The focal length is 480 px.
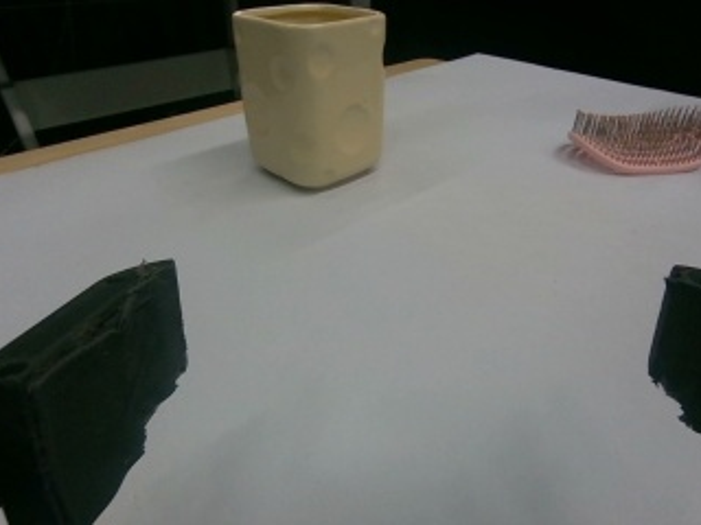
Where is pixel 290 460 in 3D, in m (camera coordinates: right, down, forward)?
(-0.022, 0.072, 0.174)

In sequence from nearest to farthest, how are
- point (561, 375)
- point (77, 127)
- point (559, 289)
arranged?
point (561, 375), point (559, 289), point (77, 127)

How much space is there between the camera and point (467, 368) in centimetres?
20.7

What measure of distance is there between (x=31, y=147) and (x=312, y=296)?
1.645 m

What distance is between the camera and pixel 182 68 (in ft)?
5.775

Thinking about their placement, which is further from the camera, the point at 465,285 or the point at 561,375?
the point at 465,285

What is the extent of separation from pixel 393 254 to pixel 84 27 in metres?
1.663

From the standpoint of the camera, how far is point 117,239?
29.6 centimetres

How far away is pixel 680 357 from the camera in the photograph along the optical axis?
0.079 meters

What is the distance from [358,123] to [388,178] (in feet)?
0.164

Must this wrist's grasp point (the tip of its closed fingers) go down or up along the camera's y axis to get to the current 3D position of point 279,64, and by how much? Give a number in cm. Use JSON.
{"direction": "up", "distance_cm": 12.5}

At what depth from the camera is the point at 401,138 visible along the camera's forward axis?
16.90 inches

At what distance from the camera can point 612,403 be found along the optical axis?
0.190m

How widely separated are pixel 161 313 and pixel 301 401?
0.401ft

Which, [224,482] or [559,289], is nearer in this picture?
[224,482]

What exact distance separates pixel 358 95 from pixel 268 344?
186mm

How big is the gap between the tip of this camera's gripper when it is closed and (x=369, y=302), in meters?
0.135

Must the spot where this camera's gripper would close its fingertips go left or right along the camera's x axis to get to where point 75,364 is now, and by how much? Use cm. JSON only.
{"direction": "left", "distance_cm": 5.0}

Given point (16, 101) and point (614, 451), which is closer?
point (614, 451)

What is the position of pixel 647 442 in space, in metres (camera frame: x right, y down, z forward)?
(0.114, 0.069, 0.175)

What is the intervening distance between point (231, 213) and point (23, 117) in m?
1.526

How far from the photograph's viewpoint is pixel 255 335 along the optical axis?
226 millimetres

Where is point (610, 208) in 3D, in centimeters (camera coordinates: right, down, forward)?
(18.1, -3.7, 32.1)

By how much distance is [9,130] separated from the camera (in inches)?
60.97

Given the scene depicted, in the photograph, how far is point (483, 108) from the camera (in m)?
0.502

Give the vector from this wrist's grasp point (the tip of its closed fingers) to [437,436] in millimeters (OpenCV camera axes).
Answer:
(18, 64, 69)

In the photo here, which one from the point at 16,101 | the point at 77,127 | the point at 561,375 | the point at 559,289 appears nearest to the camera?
the point at 561,375
